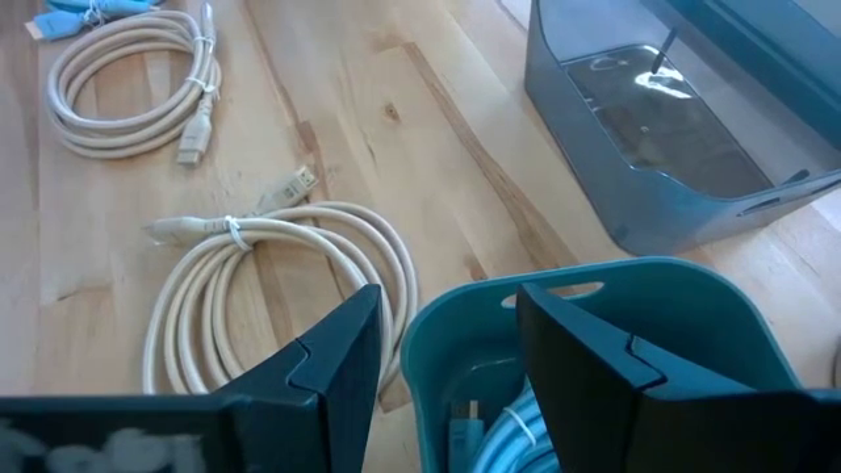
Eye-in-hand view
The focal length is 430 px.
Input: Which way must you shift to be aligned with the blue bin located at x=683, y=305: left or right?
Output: Right
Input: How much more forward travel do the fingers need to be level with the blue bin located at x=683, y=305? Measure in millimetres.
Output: 77 millimetres
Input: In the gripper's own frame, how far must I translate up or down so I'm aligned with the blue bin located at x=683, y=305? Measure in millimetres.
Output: Down by 43 millimetres
